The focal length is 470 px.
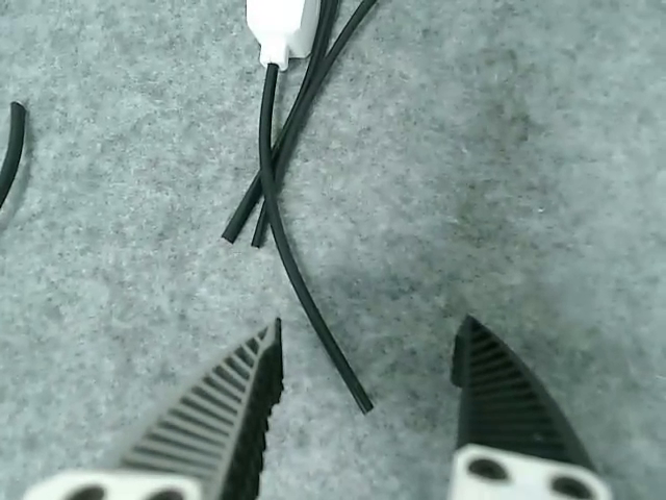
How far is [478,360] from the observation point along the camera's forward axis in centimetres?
10.6

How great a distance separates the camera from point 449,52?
0.18 meters

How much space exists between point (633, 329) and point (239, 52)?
172 mm

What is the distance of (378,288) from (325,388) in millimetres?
38

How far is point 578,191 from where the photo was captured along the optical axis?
0.16m

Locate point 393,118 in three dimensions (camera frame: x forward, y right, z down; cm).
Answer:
(17.4, 2.3, -4.9)

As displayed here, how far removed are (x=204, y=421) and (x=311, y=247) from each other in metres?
0.09

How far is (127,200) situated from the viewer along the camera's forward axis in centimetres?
17.6

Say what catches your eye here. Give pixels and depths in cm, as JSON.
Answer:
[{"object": "white connector", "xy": [284, 26], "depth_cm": 16.0}]

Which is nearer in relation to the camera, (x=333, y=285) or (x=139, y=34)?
(x=333, y=285)

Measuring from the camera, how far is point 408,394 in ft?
0.51

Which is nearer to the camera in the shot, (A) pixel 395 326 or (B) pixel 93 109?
(A) pixel 395 326

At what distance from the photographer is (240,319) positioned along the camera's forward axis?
0.539 feet

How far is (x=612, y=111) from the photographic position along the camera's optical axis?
0.17 meters

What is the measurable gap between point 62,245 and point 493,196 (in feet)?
0.52

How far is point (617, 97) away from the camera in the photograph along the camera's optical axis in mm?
168

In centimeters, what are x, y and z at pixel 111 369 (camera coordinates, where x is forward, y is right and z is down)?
(16.5, -7.6, 4.1)
